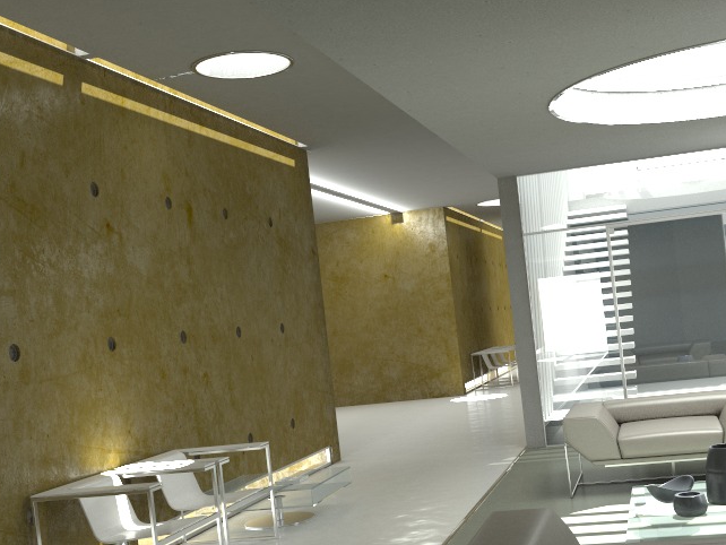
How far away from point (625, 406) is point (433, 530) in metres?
2.03

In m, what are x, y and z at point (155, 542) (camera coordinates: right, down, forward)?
(-1.09, 1.42, 5.34)

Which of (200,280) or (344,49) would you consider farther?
(200,280)

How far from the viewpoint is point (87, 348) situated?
20.8 feet

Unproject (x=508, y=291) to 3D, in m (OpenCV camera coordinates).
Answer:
(3.47, 0.44, 23.73)

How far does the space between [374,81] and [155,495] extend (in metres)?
3.23

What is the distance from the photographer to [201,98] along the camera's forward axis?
8088 millimetres

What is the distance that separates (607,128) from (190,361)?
3.65 meters

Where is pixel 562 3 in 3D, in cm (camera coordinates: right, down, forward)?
(88, -119, 443)

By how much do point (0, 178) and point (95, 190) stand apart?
992mm

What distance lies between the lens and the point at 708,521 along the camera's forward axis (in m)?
4.92

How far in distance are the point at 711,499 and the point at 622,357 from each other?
14.0 feet

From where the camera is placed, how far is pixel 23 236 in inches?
231

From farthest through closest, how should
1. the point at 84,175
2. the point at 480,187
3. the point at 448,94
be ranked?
the point at 480,187 → the point at 84,175 → the point at 448,94

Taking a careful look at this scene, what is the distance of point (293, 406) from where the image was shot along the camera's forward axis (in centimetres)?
950

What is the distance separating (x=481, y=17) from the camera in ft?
14.8

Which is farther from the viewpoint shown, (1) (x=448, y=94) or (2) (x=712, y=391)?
(2) (x=712, y=391)

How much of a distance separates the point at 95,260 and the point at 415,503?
2.95m

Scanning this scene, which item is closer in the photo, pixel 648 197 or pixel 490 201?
pixel 648 197

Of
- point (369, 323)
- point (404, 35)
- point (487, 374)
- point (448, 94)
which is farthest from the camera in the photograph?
point (487, 374)

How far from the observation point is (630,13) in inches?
183

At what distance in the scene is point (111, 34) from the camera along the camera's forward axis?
6267 millimetres

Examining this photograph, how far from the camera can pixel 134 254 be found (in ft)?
23.1
